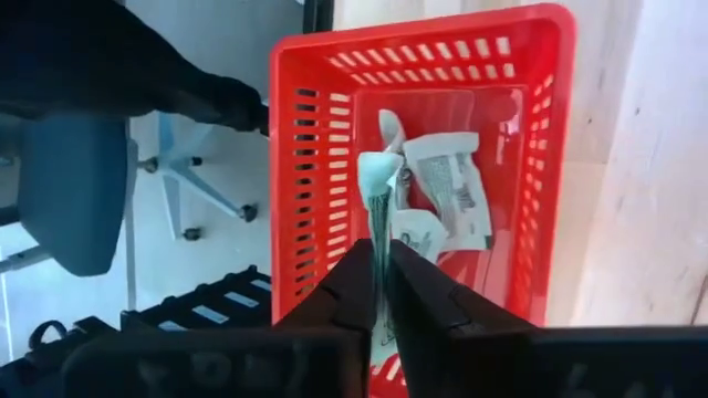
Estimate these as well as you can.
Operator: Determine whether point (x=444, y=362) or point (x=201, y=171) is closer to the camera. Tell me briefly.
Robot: Pretty sure it's point (x=444, y=362).
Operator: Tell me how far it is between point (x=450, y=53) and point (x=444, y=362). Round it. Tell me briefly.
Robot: They're about 11 cm apart.
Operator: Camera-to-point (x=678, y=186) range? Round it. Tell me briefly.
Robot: Roughly 14 cm.
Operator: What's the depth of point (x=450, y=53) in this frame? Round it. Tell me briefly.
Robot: Close to 14 cm.
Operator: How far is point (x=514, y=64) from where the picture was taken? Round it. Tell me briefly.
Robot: Roughly 14 cm from the viewpoint.
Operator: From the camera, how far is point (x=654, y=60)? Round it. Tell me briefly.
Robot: 14 cm or so.
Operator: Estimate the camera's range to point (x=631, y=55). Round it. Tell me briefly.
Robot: Maybe 14 cm.
